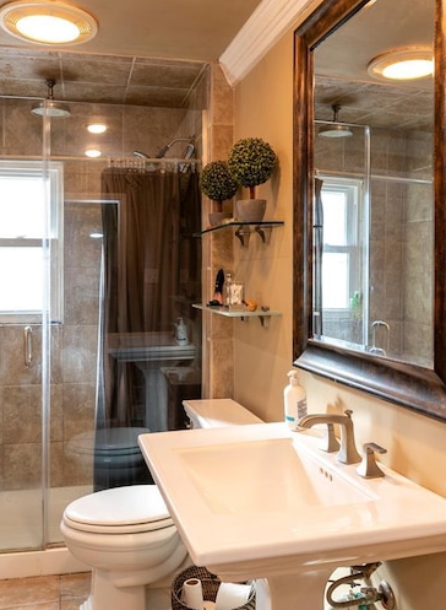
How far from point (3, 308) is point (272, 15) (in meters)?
1.96

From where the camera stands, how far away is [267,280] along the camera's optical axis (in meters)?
2.11

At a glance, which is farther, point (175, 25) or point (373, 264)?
point (175, 25)

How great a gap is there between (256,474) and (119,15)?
166 centimetres

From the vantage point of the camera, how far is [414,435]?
1254 millimetres

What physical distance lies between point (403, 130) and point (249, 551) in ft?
3.18

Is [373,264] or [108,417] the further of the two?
[108,417]

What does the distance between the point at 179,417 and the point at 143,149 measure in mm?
1397

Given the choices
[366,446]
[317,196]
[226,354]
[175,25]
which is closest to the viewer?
[366,446]

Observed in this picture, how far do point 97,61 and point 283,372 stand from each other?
1.63 m

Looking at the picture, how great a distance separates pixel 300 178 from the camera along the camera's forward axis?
5.80ft

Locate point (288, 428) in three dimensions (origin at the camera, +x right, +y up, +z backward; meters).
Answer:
(0.20, -0.38, -1.69)

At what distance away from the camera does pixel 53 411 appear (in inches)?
112

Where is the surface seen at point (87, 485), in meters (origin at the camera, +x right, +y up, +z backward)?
(-0.72, -0.95, -2.84)

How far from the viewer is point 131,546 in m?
1.95

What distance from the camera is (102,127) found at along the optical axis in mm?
2833

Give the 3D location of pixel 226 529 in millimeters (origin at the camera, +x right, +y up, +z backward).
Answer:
(4, -411, -994)

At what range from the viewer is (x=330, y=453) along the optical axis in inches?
56.9

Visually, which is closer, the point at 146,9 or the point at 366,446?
the point at 366,446

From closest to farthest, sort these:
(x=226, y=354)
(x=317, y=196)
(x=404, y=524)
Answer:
(x=404, y=524), (x=317, y=196), (x=226, y=354)

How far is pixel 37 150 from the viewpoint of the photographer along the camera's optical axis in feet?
9.39

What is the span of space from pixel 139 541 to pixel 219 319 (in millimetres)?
1021

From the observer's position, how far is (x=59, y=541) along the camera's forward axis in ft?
8.60
